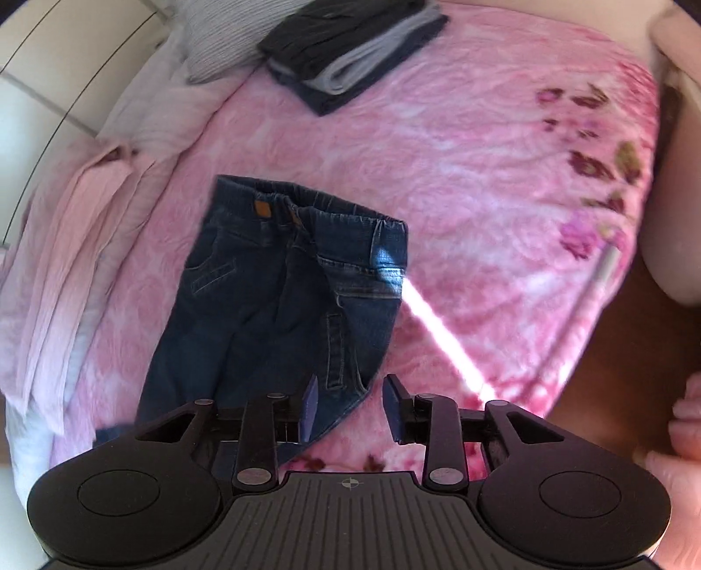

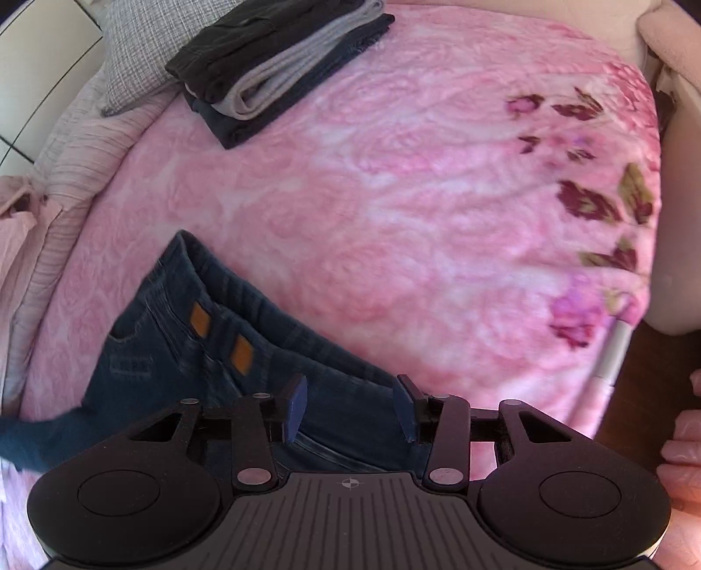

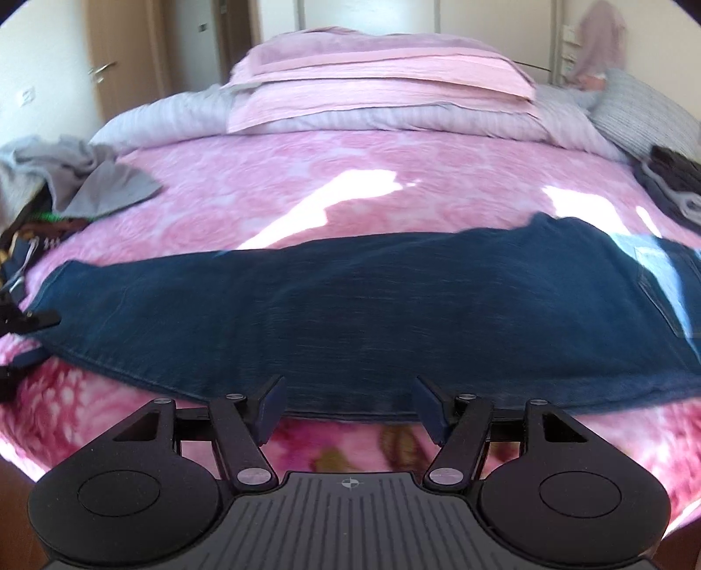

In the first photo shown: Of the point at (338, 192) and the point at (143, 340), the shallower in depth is the point at (338, 192).
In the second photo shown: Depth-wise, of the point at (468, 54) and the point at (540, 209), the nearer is the point at (540, 209).
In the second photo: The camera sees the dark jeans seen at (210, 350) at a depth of 28.2 cm.
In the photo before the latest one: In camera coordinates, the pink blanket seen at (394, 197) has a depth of 29.6 cm.
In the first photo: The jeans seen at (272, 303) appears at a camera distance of 43.3 cm.
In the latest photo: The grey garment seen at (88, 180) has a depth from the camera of 46.4 cm.
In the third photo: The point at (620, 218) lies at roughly 39.7 cm from the camera.
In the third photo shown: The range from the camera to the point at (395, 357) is 20.1 cm.
